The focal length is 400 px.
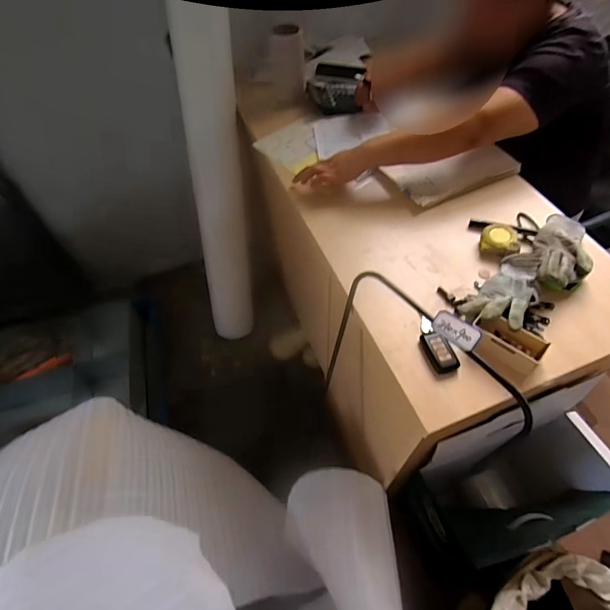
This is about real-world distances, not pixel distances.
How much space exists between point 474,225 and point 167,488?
2.810ft

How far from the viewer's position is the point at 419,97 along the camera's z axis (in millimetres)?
1035

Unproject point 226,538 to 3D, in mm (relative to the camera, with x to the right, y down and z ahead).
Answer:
(-184, 544, 923)

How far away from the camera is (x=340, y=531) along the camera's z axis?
26.82 inches

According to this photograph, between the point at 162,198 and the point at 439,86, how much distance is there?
119.2 cm

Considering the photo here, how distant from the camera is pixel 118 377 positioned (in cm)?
127.3

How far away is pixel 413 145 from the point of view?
32.62 inches

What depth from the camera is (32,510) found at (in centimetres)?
73.8

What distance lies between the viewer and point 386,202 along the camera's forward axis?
2.768 feet

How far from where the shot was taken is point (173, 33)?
3.204ft

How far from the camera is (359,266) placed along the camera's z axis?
2.467 feet

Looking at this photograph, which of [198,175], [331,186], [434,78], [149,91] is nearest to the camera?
[331,186]

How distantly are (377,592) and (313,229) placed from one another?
633 mm

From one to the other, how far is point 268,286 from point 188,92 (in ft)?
2.181

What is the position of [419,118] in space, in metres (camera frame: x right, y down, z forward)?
(0.307, -0.503, 1.066)

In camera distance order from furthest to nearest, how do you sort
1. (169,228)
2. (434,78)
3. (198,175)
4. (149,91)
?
(169,228) → (149,91) → (198,175) → (434,78)

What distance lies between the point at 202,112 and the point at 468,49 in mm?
691

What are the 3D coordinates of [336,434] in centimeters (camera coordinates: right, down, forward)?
(10.7, 43.7, 133.0)

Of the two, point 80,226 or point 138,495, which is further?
point 80,226

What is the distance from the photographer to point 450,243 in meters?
0.782

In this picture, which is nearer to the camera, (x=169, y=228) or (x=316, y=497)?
(x=316, y=497)

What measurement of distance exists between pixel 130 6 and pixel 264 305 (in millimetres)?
1111

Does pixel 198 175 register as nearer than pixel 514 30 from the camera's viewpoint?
No
